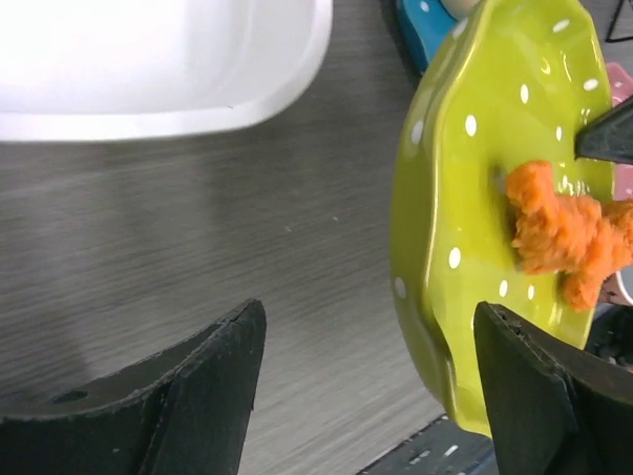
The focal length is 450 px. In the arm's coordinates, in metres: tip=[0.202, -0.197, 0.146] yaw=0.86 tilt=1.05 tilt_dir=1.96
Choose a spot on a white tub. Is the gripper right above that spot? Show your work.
White tub: at (98, 68)
Going straight down, the gripper lands at: (374, 309)
Gap right in the picture ≈ -0.066 m
Gap up in the picture ≈ 0.107 m
Picture right, in the arm's axes = (cos(yaw), sin(yaw)) = (cos(0.86), sin(0.86)) = (0.652, 0.758)
Picture up, in the arm's axes = (-sin(yaw), cos(yaw)) = (-0.758, 0.652)
Move = gap right × picture right + gap up × picture up = -0.066 × (0.652, 0.758) + 0.107 × (-0.758, 0.652) = (-0.124, 0.020) m
Goal = tip + move = (0.202, -0.197) + (-0.124, 0.020) = (0.078, -0.177) m
Length of the move = √((-0.124)² + 0.020²) = 0.126 m
Lined up (within 0.02 m)? 0.126 ≥ 0.02, so no
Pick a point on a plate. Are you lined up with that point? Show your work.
Plate: at (512, 91)
Going straight down, the gripper lands at: (374, 309)
Gap right in the picture ≈ 0.072 m
Gap up in the picture ≈ 0.087 m
Picture right, in the arm's axes = (cos(yaw), sin(yaw)) = (cos(0.86), sin(0.86)) = (0.652, 0.758)
Picture up, in the arm's axes = (-sin(yaw), cos(yaw)) = (-0.758, 0.652)
Move = gap right × picture right + gap up × picture up = 0.072 × (0.652, 0.758) + 0.087 × (-0.758, 0.652) = (-0.019, 0.111) m
Goal = tip + move = (0.202, -0.197) + (-0.019, 0.111) = (0.183, -0.086) m
Length of the move = √((-0.019)² + 0.111²) = 0.113 m
Lined up (within 0.02 m)? 0.113 ≥ 0.02, so no
